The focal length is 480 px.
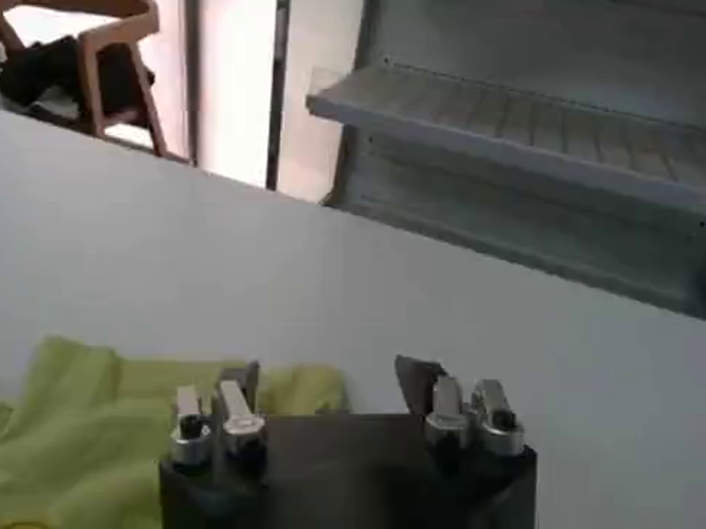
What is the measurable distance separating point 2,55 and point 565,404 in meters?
0.88

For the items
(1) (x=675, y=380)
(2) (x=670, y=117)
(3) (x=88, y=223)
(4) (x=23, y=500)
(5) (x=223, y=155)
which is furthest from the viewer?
(5) (x=223, y=155)

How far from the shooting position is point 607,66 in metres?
1.05

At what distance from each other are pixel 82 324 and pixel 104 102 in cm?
142.8

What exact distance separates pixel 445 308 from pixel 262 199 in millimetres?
181

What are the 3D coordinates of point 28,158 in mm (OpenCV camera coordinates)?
(-285, -93, 398)

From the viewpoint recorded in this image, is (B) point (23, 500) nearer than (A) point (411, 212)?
Yes

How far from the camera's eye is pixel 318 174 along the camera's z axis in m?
1.42

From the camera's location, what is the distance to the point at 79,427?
0.641 ft

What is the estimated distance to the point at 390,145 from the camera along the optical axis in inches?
49.77

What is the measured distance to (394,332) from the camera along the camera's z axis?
0.928 ft

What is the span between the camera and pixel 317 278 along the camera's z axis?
0.32 metres

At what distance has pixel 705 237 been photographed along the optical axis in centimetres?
111.8

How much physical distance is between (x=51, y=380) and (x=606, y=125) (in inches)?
42.19

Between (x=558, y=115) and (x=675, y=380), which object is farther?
(x=558, y=115)

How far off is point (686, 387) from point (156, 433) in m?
0.29

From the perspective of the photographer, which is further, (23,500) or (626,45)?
(626,45)

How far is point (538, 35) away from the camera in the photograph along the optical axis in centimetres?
106.5

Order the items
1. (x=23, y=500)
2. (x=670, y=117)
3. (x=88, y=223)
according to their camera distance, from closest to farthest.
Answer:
(x=23, y=500), (x=88, y=223), (x=670, y=117)

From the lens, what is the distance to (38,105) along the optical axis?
1302 millimetres

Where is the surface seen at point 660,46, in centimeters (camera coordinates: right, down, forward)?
(62.1, -44.0, 100.9)

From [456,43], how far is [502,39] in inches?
3.96

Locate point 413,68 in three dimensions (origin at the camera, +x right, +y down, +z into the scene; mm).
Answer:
(145, -477, 1178)
